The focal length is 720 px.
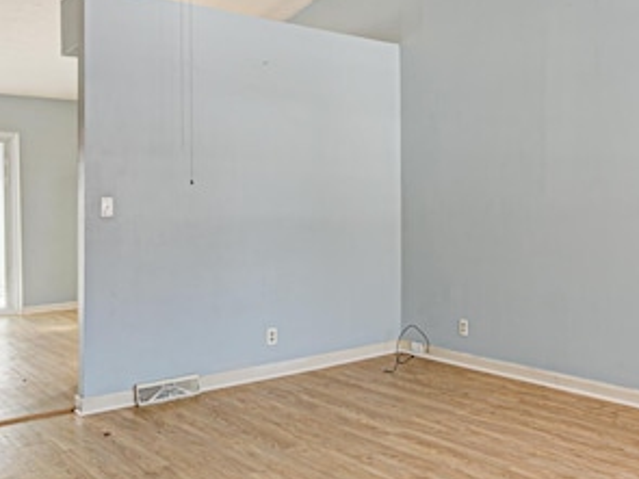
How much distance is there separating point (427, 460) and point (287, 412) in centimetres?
115

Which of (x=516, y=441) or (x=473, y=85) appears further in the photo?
(x=473, y=85)

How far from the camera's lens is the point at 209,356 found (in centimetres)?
506

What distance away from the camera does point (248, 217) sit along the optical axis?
17.1 feet

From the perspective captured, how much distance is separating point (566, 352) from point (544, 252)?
68 cm

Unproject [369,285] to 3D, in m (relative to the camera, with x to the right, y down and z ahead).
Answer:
(0.42, 0.36, 5.76)

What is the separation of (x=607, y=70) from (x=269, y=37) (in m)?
2.41

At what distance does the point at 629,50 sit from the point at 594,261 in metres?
1.34

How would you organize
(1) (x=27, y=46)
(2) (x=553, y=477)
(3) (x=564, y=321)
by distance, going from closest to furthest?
(2) (x=553, y=477)
(3) (x=564, y=321)
(1) (x=27, y=46)

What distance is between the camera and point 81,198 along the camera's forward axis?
4.63 meters

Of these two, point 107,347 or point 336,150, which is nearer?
point 107,347

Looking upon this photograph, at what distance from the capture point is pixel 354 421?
13.9 feet

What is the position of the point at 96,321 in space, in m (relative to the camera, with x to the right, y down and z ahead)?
(-1.30, 0.49, 4.66)

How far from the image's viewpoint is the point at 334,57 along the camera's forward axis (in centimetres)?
555

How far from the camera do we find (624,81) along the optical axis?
13.7ft

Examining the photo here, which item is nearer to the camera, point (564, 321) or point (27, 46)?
point (564, 321)

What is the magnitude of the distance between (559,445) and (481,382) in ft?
4.18

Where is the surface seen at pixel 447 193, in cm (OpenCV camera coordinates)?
(100, -35, 545)

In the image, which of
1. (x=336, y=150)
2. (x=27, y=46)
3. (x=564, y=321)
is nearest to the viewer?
(x=564, y=321)

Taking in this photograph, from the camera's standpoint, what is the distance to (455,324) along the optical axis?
17.8 ft

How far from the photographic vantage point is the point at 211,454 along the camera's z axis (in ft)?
12.6

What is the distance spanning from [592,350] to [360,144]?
241 cm

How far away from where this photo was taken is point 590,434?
376 centimetres
